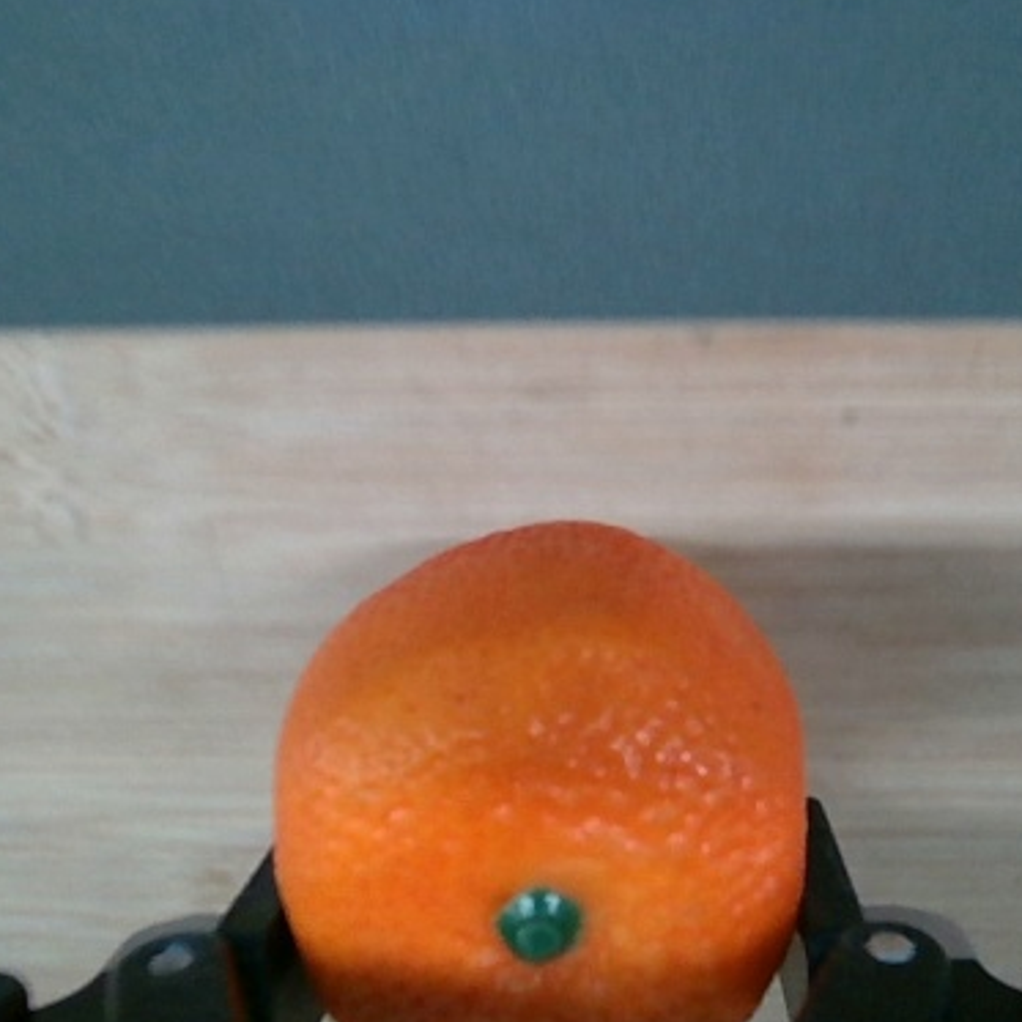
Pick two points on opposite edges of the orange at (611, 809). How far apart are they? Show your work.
Actual size ≈ 6.2 cm
Edges: (278, 809), (804, 809)
Size in the image = 804 - 278 = 526 px
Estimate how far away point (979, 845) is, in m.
0.184
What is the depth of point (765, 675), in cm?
13.3
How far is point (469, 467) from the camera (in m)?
0.177
